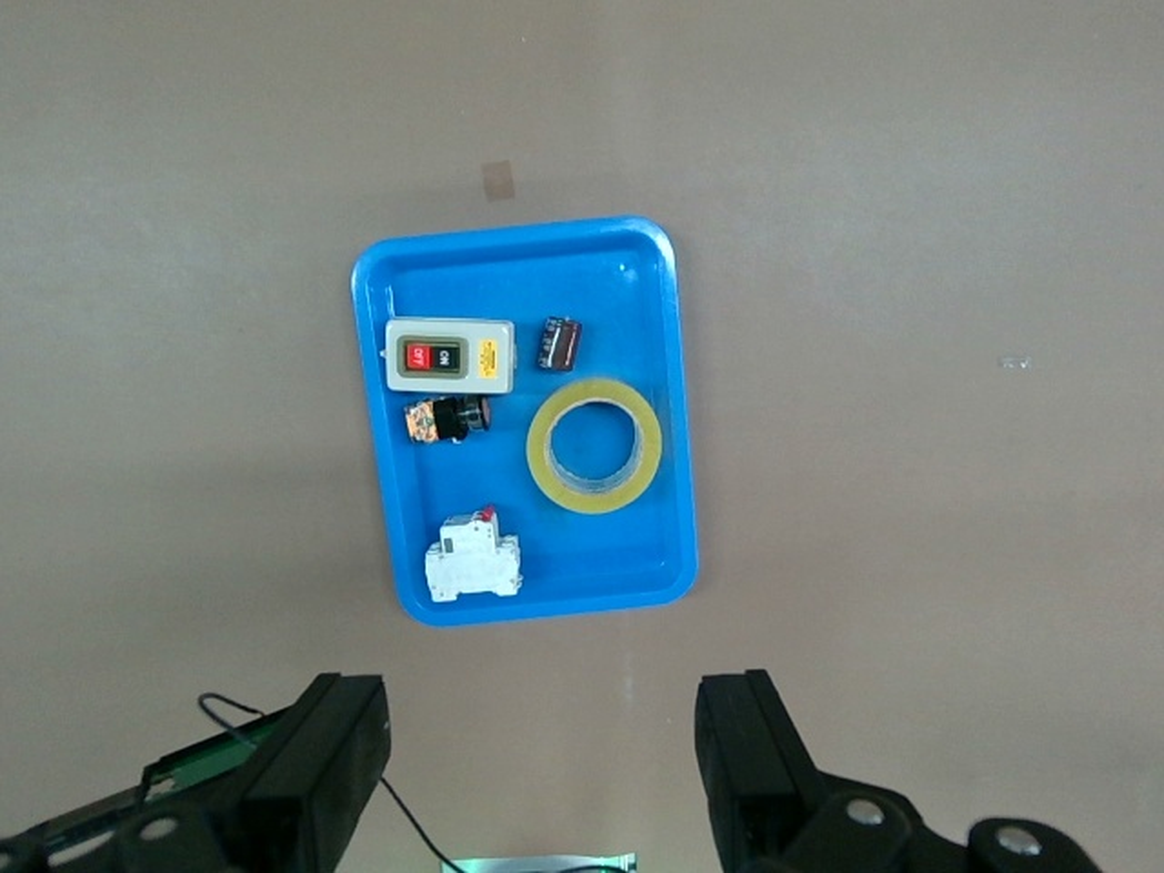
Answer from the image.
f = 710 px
<question>Which is more likely to get stuck when fed through a small hole, the tape or the blue tray near <604, 271>?</question>
<answer>the blue tray</answer>
<question>Which would need a smaller patch of clear table to be put down, the blue tray near <604, 271> or the tape?</question>
<answer>the tape</answer>
